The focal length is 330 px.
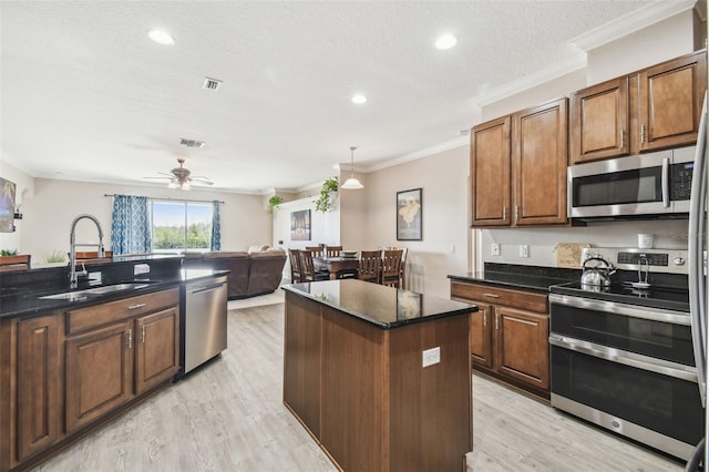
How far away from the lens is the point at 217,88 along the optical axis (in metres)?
3.18

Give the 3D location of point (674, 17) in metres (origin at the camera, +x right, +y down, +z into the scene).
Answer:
(2.08, -1.42, 2.14)

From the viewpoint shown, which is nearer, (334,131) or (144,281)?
(144,281)

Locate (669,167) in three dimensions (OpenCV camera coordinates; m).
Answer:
(1.95, -0.42, 2.03)

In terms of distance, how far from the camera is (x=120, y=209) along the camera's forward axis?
8359 millimetres

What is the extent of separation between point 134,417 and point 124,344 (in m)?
0.53

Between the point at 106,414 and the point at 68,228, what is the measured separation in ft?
25.8

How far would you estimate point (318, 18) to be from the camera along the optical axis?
7.12ft

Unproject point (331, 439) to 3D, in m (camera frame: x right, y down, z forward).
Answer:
(-0.13, 1.15, 1.86)

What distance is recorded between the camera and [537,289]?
2.49 meters

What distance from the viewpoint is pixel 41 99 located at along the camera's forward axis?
11.1 ft

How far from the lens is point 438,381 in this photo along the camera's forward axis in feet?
5.34

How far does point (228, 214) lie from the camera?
388 inches

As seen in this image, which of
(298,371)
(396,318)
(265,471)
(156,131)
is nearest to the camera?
(396,318)

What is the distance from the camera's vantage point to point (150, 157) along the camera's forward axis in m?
5.91

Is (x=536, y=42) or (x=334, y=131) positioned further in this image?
(x=334, y=131)

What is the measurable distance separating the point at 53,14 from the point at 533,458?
4019 mm

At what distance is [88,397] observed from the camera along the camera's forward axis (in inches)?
81.6

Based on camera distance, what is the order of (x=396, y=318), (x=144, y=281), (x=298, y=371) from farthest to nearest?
(x=144, y=281) → (x=298, y=371) → (x=396, y=318)

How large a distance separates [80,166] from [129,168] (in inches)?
34.3

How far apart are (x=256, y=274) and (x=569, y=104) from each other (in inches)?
218

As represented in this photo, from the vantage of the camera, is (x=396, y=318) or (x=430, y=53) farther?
(x=430, y=53)

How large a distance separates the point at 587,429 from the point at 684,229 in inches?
58.3
